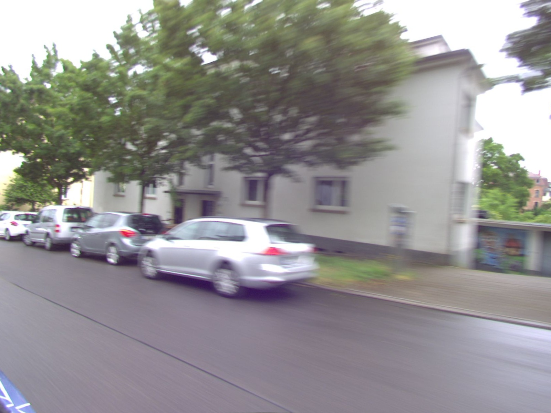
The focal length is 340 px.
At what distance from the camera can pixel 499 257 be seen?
16.3 meters

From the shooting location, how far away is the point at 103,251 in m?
10.6

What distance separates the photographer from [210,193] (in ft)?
55.2

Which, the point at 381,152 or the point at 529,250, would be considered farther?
the point at 529,250

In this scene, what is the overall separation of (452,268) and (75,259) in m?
11.7

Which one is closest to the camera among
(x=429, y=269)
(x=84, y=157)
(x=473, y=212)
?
(x=429, y=269)

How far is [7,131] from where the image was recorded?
17888 millimetres

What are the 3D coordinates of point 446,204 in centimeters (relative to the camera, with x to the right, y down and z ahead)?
(501, -4, 1018)

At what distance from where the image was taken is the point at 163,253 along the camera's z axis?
7.50 meters

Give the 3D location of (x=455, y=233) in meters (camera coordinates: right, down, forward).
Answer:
(5.27, 0.76, 10.19)

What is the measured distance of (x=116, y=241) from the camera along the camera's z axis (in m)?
9.96

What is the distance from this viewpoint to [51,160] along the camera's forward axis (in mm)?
19623

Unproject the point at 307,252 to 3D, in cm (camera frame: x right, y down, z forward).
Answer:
(60, 84, 652)

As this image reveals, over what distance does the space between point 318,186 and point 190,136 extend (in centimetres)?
519

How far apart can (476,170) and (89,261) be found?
13509 millimetres

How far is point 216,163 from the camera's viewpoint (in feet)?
54.4

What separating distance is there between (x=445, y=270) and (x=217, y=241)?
21.3 feet

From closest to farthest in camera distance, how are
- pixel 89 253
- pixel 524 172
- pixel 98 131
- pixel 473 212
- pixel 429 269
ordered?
pixel 429 269
pixel 89 253
pixel 473 212
pixel 98 131
pixel 524 172

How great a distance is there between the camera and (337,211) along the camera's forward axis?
12407 mm

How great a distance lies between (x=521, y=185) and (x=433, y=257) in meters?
49.9

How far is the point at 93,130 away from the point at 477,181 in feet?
50.1

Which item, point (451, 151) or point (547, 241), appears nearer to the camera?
point (451, 151)
